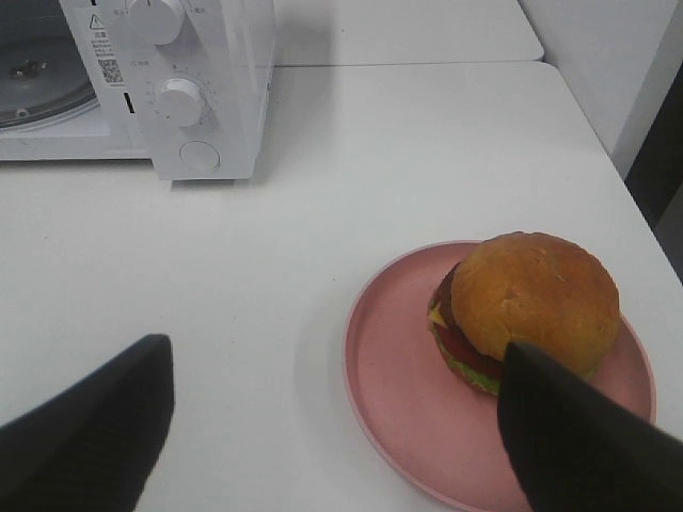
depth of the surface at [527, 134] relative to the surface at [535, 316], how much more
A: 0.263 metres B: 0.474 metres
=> A
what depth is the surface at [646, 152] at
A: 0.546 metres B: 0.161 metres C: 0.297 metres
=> A
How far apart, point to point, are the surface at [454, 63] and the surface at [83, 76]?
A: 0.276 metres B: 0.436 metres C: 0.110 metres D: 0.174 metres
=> B
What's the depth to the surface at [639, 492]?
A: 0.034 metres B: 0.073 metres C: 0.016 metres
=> B
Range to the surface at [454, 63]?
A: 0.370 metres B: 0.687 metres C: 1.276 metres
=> B
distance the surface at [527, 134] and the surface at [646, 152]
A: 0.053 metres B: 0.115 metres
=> B
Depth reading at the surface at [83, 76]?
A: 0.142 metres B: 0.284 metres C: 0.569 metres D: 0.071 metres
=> C
